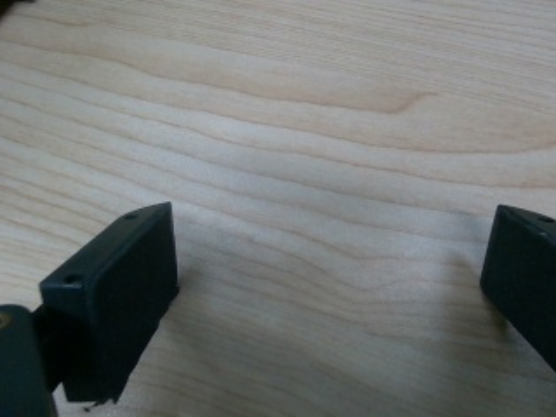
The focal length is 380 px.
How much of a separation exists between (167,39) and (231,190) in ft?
0.246

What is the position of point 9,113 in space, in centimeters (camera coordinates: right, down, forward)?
(-9.2, -3.3, 13.2)

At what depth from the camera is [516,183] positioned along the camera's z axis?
11.1 centimetres

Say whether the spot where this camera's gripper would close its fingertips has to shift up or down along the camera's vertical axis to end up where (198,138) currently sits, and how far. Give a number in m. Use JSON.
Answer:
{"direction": "up", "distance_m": 0.032}

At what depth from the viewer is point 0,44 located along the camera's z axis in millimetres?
149

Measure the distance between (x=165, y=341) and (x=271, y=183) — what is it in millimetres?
53

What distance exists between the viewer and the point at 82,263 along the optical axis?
6.6 cm

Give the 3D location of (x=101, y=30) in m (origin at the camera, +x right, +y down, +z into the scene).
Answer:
(-0.070, -0.071, 0.152)

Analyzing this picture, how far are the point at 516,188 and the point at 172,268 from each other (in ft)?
0.332

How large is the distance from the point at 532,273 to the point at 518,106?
79 millimetres

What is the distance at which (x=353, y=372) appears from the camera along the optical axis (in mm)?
89

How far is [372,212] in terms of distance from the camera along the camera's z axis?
0.109 m

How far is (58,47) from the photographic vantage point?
14.8cm

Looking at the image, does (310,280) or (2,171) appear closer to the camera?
(310,280)

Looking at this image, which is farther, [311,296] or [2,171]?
[2,171]

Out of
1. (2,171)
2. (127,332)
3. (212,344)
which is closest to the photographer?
(127,332)

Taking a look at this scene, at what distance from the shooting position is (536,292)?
2.81 inches

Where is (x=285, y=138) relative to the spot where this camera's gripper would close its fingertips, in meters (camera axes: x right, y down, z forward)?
(-0.010, -0.031, 0.011)

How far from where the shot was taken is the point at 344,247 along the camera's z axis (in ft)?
0.343

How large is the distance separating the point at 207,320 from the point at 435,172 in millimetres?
79

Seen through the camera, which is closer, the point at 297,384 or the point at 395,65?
the point at 297,384

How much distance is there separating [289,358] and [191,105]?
8.9 cm

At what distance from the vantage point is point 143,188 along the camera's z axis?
0.116 meters

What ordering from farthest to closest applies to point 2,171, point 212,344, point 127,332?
point 2,171 > point 212,344 > point 127,332

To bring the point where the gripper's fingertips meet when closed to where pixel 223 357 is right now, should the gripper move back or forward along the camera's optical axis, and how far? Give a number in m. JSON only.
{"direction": "back", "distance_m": 0.019}

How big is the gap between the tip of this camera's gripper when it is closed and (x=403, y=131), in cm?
4.6

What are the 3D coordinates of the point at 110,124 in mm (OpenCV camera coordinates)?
(-56, -28, 129)
